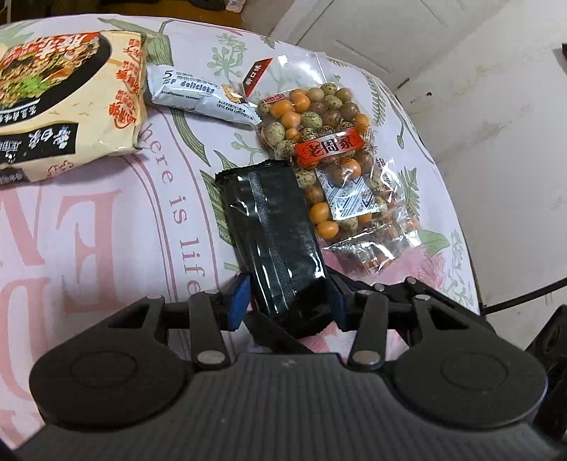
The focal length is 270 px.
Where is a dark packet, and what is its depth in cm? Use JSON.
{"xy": [270, 228], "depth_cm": 16.1}
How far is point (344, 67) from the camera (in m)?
0.41
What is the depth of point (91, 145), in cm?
11.7
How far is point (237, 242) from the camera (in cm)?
16.1
